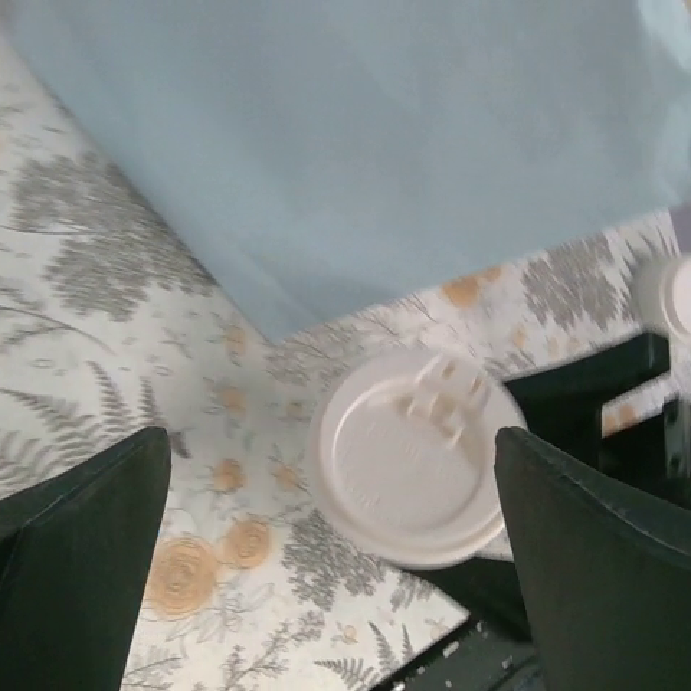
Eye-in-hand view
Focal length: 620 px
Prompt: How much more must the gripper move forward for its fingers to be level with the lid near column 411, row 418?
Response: approx. 6.0 centimetres

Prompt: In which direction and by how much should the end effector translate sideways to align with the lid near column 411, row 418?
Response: 2.9 centimetres right

